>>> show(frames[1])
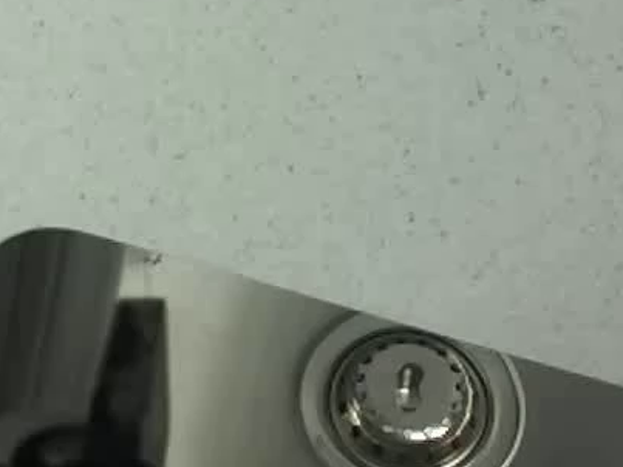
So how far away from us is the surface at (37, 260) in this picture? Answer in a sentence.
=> The camera depth at the surface at (37, 260) is 55.5 cm.
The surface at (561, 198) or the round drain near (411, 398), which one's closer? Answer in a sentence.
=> Between the round drain near (411, 398) and the surface at (561, 198), the one closer to the camera is the surface at (561, 198).
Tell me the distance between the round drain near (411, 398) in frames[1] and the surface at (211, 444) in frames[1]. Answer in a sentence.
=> The distance of the round drain near (411, 398) in frames[1] from the surface at (211, 444) in frames[1] is about 11.4 cm.
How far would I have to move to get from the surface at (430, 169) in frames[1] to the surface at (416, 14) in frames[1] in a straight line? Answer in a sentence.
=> Measured point to point, the surface at (430, 169) in frames[1] and the surface at (416, 14) in frames[1] are 5.5 cm apart.
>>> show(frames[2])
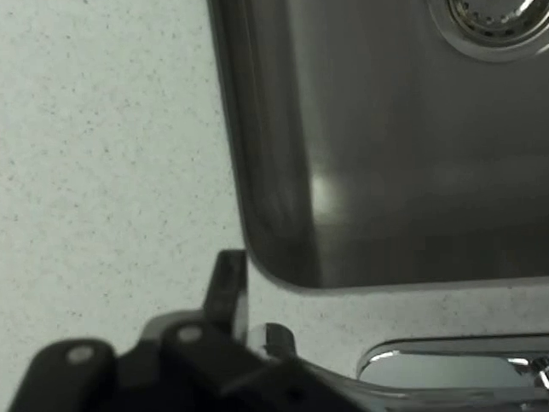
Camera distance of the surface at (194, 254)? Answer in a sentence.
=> The camera depth at the surface at (194, 254) is 39.2 cm.
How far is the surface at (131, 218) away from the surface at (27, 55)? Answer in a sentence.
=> The vector from the surface at (131, 218) to the surface at (27, 55) has a length of 11.0 cm.
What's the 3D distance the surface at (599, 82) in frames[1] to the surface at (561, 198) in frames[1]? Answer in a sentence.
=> The segment joining the surface at (599, 82) in frames[1] and the surface at (561, 198) in frames[1] has a length of 4.3 cm.
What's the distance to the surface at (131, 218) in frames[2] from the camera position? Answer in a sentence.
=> The camera is separated from the surface at (131, 218) in frames[2] by 38.5 cm.
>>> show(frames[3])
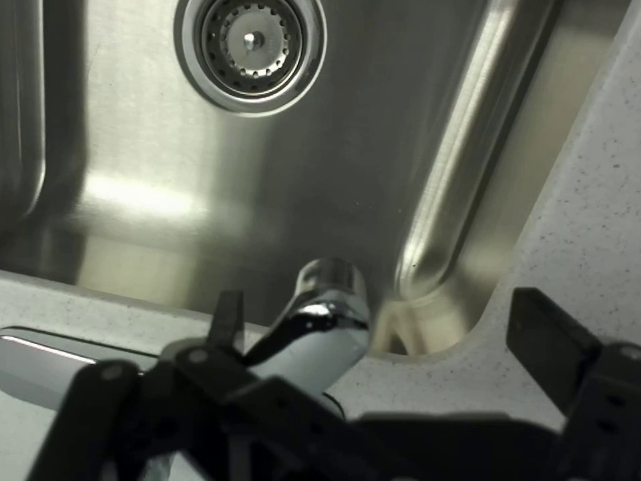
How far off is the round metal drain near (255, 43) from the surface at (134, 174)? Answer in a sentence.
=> The Euclidean distance from the surface at (134, 174) to the round metal drain near (255, 43) measures 15.8 cm.
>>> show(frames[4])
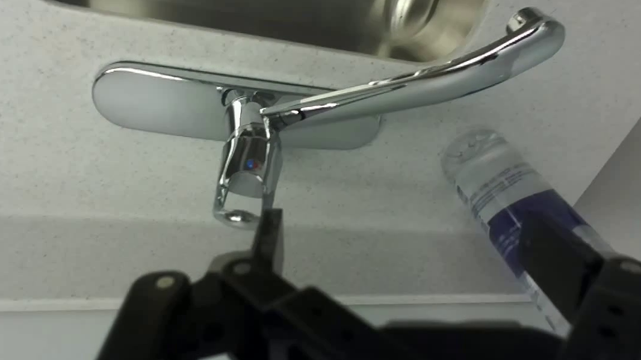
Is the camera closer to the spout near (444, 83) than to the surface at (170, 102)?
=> yes
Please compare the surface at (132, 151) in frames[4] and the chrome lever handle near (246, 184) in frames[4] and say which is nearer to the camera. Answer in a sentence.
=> Between the surface at (132, 151) in frames[4] and the chrome lever handle near (246, 184) in frames[4], the one more in the foreground is the chrome lever handle near (246, 184) in frames[4].
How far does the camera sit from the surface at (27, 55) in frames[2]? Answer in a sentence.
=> Along the camera's viewing axis, the surface at (27, 55) in frames[2] is 35.0 cm out.
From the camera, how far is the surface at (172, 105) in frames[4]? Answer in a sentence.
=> The z-distance from the camera to the surface at (172, 105) in frames[4] is 36.9 cm.
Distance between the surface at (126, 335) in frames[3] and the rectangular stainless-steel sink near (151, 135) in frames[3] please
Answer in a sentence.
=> The distance separating the surface at (126, 335) in frames[3] and the rectangular stainless-steel sink near (151, 135) in frames[3] is roughly 18.7 cm.
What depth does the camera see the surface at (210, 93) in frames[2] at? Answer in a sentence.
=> The picture puts the surface at (210, 93) in frames[2] at a depth of 34.8 cm.
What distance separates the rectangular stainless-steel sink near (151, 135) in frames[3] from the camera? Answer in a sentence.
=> Looking through the camera, the rectangular stainless-steel sink near (151, 135) in frames[3] is about 42.1 cm away.
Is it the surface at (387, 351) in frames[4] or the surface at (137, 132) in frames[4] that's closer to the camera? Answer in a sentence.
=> Measured from the camera, the closer of the surface at (387, 351) in frames[4] and the surface at (137, 132) in frames[4] is the surface at (387, 351) in frames[4].
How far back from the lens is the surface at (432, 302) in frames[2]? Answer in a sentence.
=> The surface at (432, 302) in frames[2] is at a depth of 38.9 cm.
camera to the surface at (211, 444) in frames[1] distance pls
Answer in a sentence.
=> The surface at (211, 444) in frames[1] sits 63.3 cm from the camera.
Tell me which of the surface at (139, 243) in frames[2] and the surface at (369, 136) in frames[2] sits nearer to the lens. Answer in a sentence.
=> Looking at the surface at (139, 243) in frames[2] and the surface at (369, 136) in frames[2], the camera sits closer to the surface at (139, 243) in frames[2].
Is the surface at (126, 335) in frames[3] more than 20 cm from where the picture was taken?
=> yes
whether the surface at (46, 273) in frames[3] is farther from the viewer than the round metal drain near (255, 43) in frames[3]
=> no
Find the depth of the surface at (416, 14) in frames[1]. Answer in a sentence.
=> From where the picture was taken, the surface at (416, 14) in frames[1] is about 39.4 cm away.
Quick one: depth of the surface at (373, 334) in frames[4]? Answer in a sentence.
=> The estimated depth of the surface at (373, 334) in frames[4] from the camera is 8.6 cm.
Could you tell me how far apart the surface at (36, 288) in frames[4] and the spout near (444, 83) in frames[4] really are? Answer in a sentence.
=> The distance from the surface at (36, 288) in frames[4] to the spout near (444, 83) in frames[4] is 35.4 cm.
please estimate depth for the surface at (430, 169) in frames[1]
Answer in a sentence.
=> The range from the camera to the surface at (430, 169) in frames[1] is 40.8 cm.
